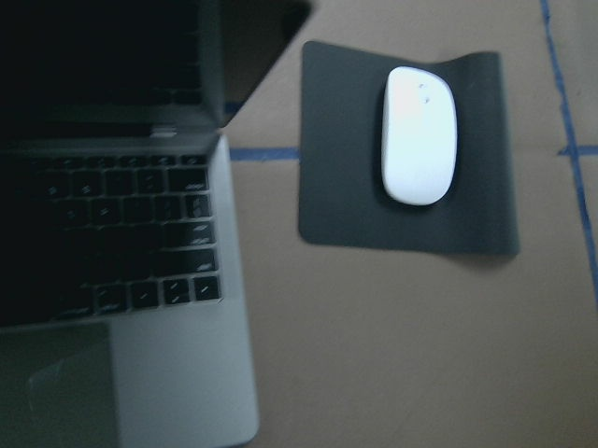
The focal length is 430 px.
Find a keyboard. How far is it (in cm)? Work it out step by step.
Pixel: (106, 235)
Endpoints: (107, 156), (110, 312)
Apparent size = √((110 − 107)² + (312 − 156)²) = 156 px
True size ≈ 10.0 cm
Distance from the camera = focal length × true size / apparent size = 430 × 10.0 / 156 = 27.6 cm
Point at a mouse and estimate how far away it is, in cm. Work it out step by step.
Pixel: (420, 114)
Endpoints: (419, 69), (419, 204)
Apparent size = 204 − 69 = 135 px
True size ≈ 11.1 cm
Distance from the camera = focal length × true size / apparent size = 430 × 11.1 / 135 = 35.4 cm
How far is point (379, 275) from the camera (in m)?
0.331
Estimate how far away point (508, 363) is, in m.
0.351
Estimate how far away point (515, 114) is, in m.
0.394
